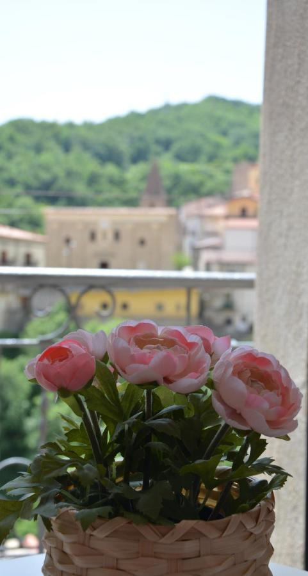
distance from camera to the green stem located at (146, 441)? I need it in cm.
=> It's roughly 77.3 cm from the lens.
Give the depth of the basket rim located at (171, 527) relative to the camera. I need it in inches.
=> Approximately 30.2 in.
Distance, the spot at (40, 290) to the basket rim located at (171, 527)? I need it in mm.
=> Close to 252 mm.
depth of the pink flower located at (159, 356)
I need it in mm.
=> Around 769 mm.
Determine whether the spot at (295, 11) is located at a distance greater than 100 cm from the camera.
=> No.
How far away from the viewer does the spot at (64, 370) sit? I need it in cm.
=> Depth: 77.0 cm.
